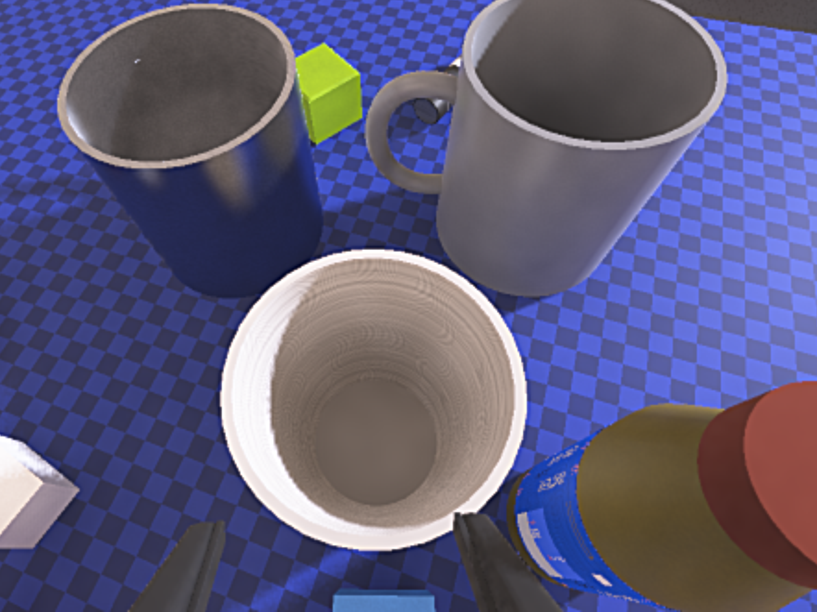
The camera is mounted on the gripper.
**what's the forward distance to the block at (328,93) from the fingertips along the gripper's pointing direction**
The approach depth from the fingertips to the block at (328,93) is about 19.4 cm.

**Estimate how much forward motion is left before the fingertips draw level with the block at (2,492).**
Projected onto the approach axis, the distance from the fingertips to the block at (2,492) comes to 7.9 cm.

**The cup at (374,400): still ahead of the fingertips after they advance 5 cm in the direction they face?**
yes

**Closer to the TCP: the mug at (568,84) or the bottle?**
Between the mug at (568,84) and the bottle, my fingertips are closest to the bottle.

